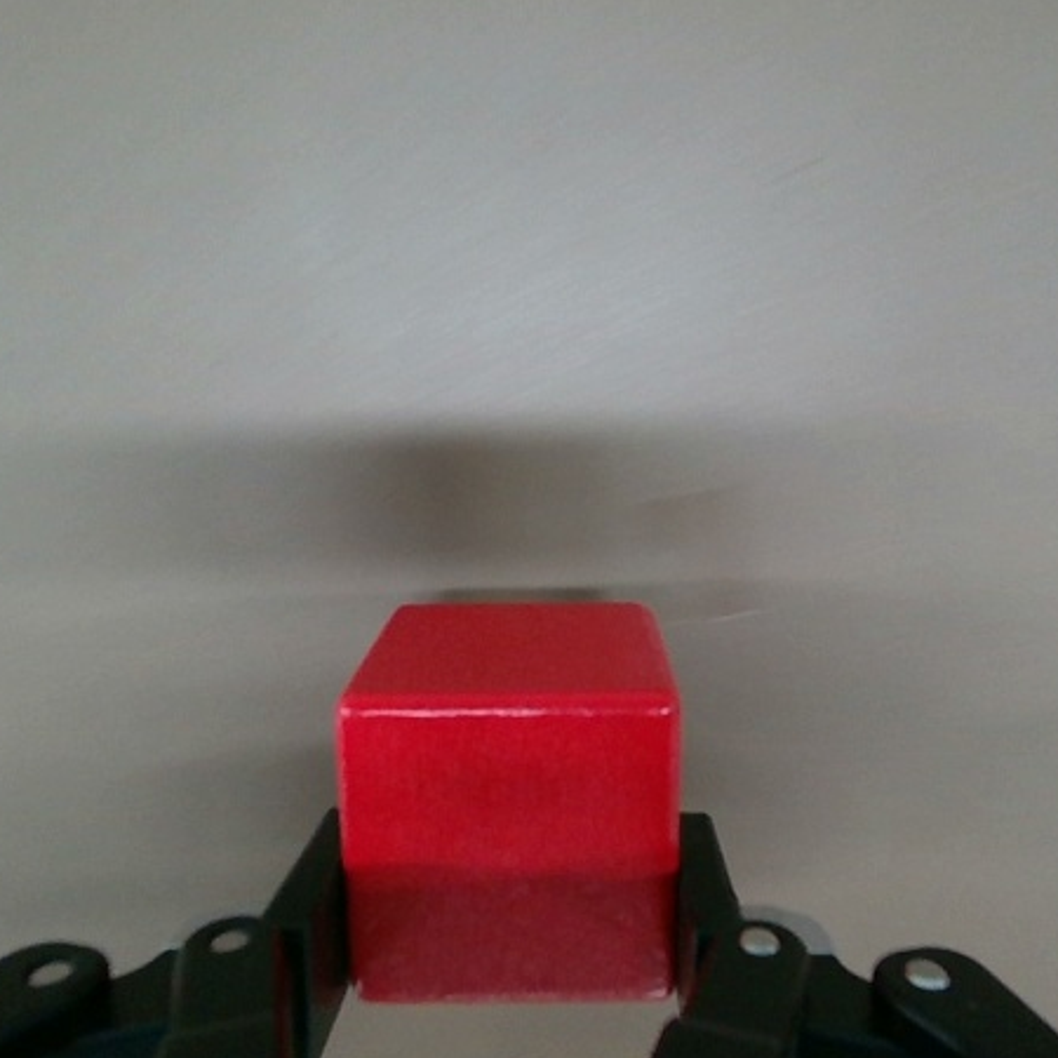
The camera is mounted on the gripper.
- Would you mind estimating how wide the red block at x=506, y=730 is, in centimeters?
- 5.0cm
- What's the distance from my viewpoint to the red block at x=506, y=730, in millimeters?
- 134mm
